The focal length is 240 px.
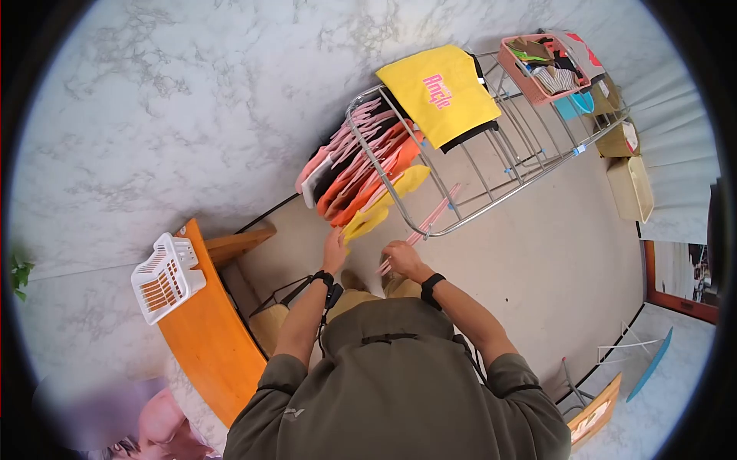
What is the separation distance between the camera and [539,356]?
146.7 centimetres

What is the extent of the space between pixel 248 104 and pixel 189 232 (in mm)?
543

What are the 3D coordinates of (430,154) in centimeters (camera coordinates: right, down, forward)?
(36.8, -49.1, 130.9)

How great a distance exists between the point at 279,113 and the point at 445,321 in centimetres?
71.8

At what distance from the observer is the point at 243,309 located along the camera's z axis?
1.389 m

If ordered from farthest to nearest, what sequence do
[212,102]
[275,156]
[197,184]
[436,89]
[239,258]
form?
[239,258] > [275,156] > [197,184] > [436,89] > [212,102]

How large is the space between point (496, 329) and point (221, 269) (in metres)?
1.597

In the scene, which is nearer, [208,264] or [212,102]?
[212,102]

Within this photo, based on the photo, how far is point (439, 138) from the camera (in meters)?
0.574

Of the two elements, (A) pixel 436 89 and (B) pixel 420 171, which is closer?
(A) pixel 436 89

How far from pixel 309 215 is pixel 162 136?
1140 millimetres

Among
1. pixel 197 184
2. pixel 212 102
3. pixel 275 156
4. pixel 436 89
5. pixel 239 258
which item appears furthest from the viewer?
pixel 239 258

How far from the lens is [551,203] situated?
4.014 feet

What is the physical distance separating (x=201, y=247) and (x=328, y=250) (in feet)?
1.683

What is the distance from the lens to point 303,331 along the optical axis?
15.96 inches

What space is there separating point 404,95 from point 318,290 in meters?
0.545

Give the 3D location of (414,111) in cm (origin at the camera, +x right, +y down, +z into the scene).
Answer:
(12.4, -34.1, 56.3)

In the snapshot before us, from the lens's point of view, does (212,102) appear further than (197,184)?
No

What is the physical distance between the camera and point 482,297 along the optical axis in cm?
147.4

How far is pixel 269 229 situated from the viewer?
4.538 ft

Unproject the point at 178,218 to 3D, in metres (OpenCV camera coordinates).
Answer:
(-0.784, -0.076, 0.743)

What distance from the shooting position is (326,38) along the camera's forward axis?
0.401 metres

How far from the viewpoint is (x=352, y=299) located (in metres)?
0.628
